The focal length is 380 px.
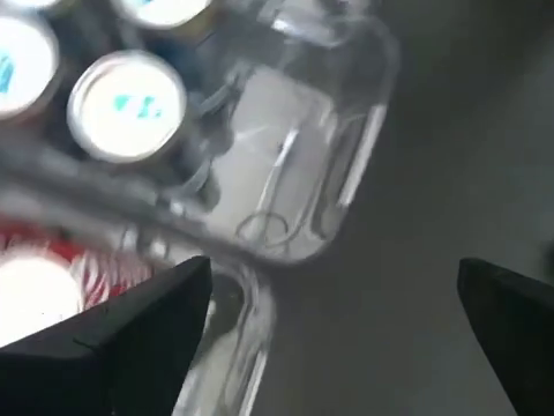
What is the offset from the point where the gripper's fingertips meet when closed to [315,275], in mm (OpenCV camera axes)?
(15, 38, 213)

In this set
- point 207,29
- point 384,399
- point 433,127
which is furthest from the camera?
point 433,127

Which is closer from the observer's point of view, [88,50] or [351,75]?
[88,50]

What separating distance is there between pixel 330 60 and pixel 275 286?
211 mm

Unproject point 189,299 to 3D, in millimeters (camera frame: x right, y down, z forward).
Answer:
(-21, 22, 91)

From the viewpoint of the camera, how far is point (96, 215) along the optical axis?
315 millimetres

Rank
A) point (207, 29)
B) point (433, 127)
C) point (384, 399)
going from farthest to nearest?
point (433, 127) > point (384, 399) > point (207, 29)

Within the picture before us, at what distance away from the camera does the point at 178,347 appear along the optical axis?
0.086 m

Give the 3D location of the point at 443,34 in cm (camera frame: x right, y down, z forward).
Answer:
(16.5, -17.2, 35.8)

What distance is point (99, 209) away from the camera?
0.315 meters

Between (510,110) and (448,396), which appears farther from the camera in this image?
(510,110)

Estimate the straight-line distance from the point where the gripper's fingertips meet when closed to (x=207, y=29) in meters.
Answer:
0.162

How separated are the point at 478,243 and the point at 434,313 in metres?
0.078

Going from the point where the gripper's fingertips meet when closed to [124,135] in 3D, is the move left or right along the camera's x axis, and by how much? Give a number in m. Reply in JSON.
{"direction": "left", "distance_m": 0.092}

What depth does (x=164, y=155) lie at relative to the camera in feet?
0.629

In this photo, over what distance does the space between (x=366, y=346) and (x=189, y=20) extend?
276 millimetres

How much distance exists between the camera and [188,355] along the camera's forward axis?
93 mm

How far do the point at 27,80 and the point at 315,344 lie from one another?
0.871ft

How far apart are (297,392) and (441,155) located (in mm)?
248

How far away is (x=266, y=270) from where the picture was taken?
0.318m

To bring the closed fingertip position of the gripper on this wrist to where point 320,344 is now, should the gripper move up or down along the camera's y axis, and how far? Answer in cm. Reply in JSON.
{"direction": "down", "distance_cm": 9.6}

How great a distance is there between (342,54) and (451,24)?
0.120 m

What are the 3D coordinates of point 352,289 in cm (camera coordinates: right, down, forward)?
(6.6, 7.1, 32.2)

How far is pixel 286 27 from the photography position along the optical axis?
0.347 m

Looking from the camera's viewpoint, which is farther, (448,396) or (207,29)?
(448,396)

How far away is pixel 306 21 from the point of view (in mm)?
349

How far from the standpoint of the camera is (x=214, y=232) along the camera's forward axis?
12.55 inches
